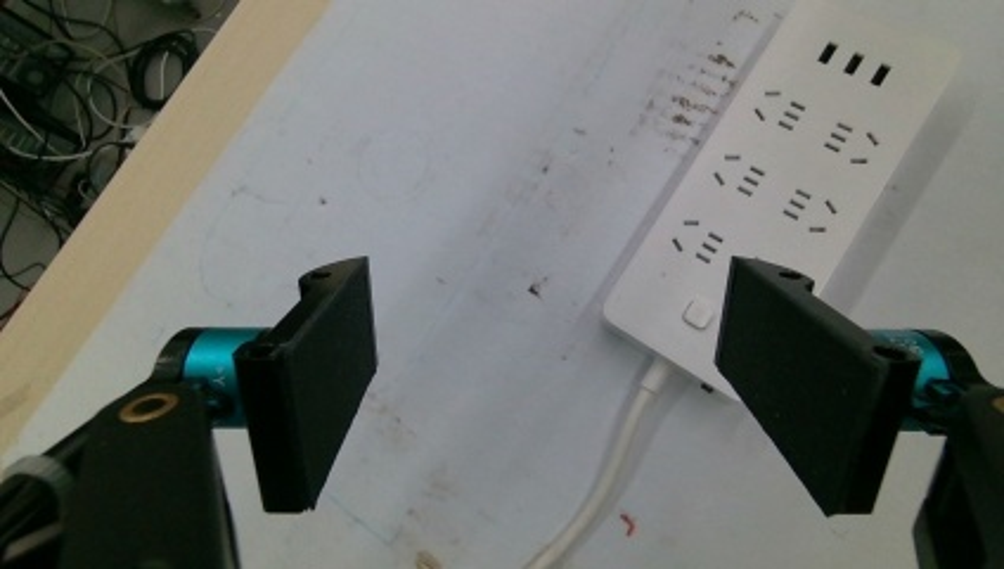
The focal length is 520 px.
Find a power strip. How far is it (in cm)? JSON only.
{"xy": [792, 167], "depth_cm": 26.3}
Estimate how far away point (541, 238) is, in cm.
31.0
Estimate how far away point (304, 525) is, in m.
0.303
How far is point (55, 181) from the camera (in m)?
1.171
